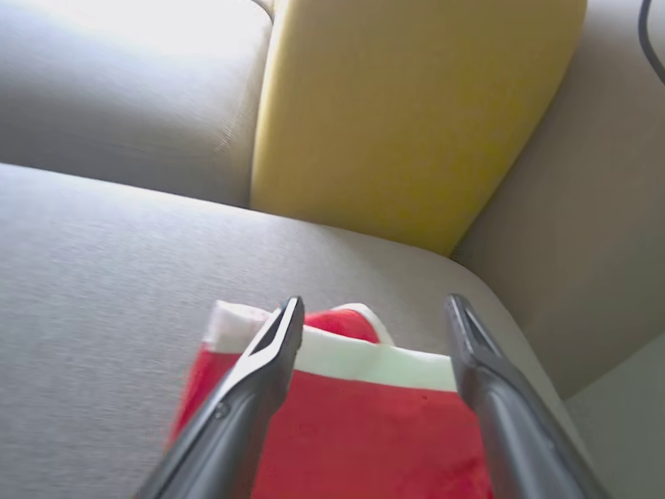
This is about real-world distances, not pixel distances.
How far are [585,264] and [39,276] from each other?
0.497 metres

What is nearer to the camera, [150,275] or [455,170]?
[150,275]

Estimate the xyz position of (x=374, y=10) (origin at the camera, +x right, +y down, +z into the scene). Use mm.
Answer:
(41, -229, 346)

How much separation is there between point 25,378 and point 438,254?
43.4cm

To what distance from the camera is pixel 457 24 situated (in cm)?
33.9

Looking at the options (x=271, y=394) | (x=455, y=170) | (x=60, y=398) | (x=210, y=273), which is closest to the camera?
(x=271, y=394)

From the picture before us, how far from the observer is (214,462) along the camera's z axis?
6.2 cm

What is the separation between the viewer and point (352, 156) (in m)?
0.412

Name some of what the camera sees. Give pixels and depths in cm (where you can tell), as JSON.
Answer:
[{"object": "sofa seat", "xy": [56, 276], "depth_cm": 25.0}, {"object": "red garment", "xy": [367, 432]}]

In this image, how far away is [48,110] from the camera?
43.6 cm

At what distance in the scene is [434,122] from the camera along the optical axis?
382mm

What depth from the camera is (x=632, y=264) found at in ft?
1.081

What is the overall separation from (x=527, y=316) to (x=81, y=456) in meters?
0.458

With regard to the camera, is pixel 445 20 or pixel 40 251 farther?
pixel 445 20

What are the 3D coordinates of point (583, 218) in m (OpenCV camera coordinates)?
(0.289, -0.037, 0.378)

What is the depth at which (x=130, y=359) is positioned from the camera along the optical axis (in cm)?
21.2

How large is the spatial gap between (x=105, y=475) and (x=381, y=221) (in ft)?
1.178

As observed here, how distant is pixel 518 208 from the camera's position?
1.482 ft
